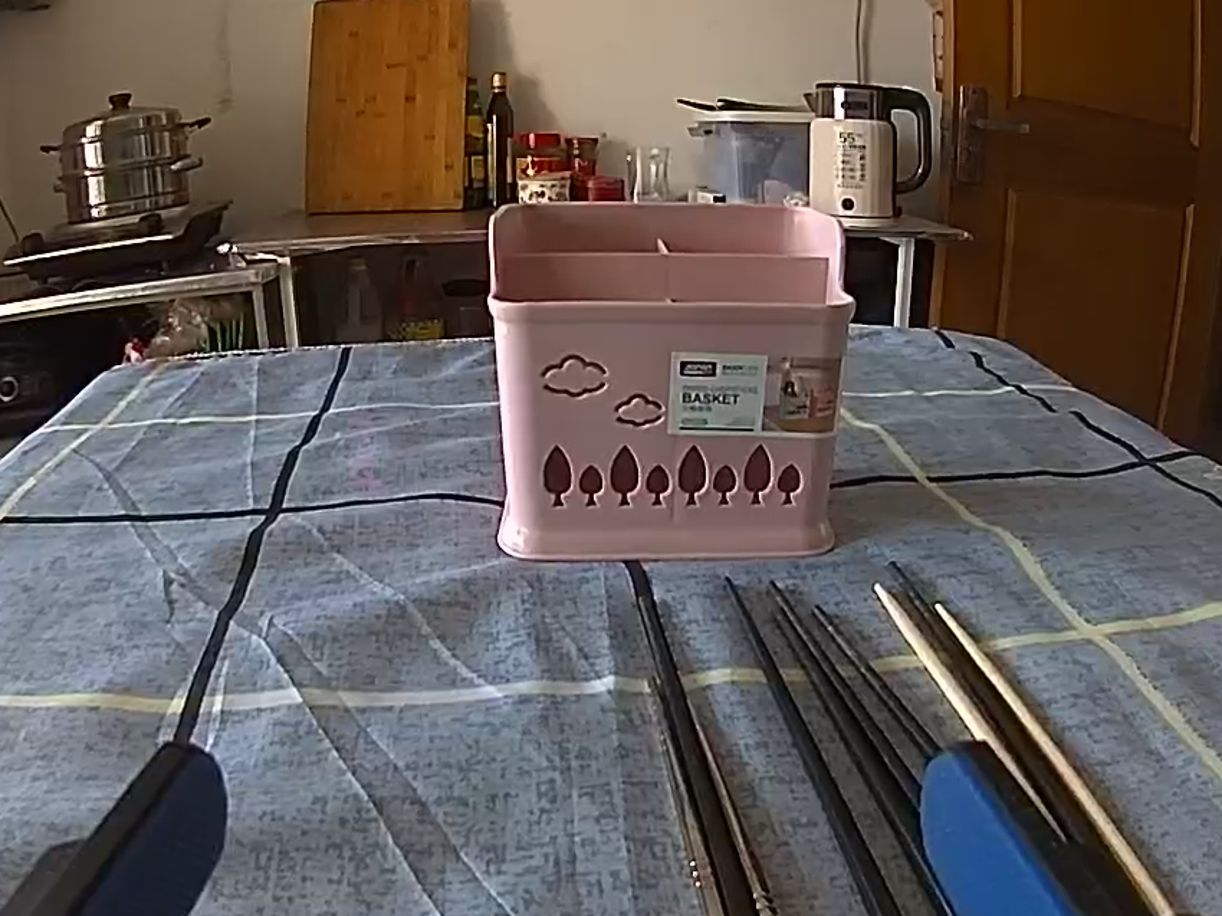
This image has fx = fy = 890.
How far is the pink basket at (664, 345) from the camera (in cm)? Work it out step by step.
Actual size ≈ 13.8 cm
Opposite edges: (499, 381), (840, 381)
Apparent size = 840 - 499 = 341 px
Depth = focal length × actual size / apparent size = 890 × 13.8 / 341 = 36.0 cm
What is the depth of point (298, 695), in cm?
28.2
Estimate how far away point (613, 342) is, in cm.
34.2
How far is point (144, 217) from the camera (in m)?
1.218
